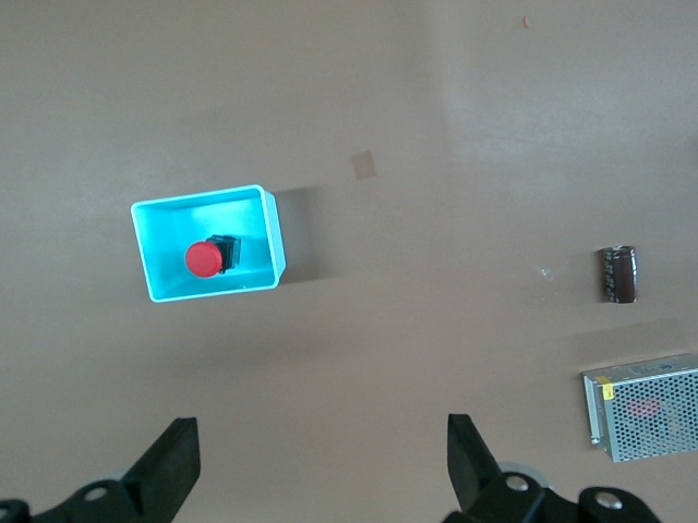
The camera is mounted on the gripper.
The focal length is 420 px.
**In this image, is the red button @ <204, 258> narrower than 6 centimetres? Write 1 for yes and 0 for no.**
1

